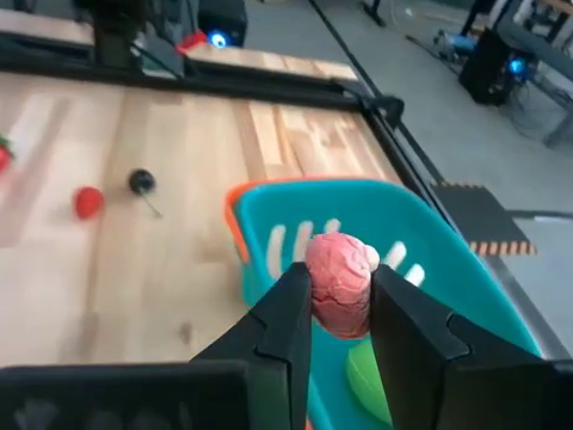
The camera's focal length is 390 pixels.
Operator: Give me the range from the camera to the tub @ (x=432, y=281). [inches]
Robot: It's 12.0 in away.
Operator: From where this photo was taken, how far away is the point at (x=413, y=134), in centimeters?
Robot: The depth is 250.0 cm.
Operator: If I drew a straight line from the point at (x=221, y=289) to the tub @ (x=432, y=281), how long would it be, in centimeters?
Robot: My estimate is 17.4 cm.
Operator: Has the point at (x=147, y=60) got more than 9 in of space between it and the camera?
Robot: yes
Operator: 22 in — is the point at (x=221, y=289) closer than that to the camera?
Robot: yes
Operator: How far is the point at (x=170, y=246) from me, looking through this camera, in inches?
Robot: 14.0 in from the camera.
